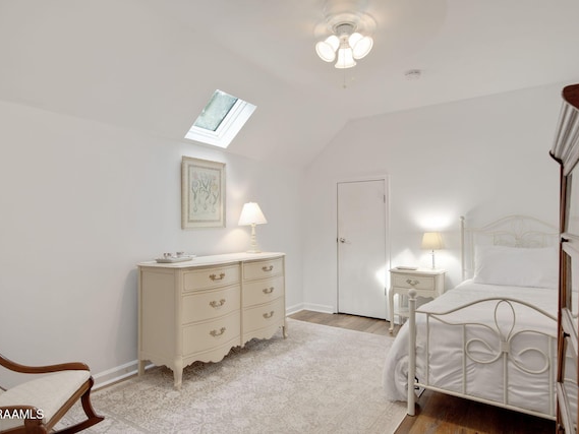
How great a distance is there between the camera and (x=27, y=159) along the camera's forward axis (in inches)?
96.2

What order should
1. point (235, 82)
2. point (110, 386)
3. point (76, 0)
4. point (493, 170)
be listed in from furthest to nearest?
point (493, 170)
point (235, 82)
point (110, 386)
point (76, 0)

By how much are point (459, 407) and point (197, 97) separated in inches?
125

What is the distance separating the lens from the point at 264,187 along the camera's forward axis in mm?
4727

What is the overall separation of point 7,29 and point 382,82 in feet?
10.0

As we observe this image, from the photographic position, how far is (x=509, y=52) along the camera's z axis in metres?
3.10

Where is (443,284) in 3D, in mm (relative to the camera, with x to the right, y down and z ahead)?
(1736, 760, 4256)

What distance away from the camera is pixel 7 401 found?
1.77 meters

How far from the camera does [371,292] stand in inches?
192

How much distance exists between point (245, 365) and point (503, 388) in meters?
1.96

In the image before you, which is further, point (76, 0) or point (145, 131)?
point (145, 131)

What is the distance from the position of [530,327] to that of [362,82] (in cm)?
261

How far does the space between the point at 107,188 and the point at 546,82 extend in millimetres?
4287

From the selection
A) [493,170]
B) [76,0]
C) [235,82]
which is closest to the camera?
[76,0]

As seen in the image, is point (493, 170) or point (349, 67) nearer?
point (349, 67)

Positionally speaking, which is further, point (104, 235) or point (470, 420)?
point (104, 235)

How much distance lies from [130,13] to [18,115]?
1000mm

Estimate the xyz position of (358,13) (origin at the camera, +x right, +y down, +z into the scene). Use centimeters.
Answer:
(44, -130, 239)

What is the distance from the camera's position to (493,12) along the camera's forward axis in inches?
97.7

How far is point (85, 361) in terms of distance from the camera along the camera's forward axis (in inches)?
108

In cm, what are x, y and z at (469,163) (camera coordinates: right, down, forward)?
(202, -61, 424)

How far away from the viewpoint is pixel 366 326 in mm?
4506

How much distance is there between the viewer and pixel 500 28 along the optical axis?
8.86 feet
